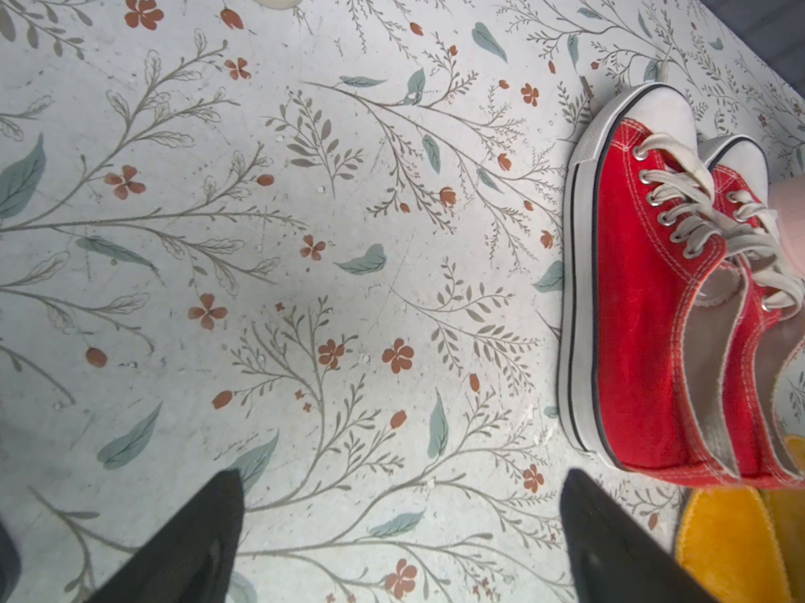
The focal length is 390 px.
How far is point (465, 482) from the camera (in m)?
0.205
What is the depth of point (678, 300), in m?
0.204
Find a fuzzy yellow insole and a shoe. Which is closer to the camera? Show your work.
Fuzzy yellow insole: at (730, 555), depth: about 27.4 cm
Shoe: at (656, 293), depth: about 21.3 cm
Compare the depths: 21.3 < 27.4
Closer to the camera: shoe
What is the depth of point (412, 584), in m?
0.185
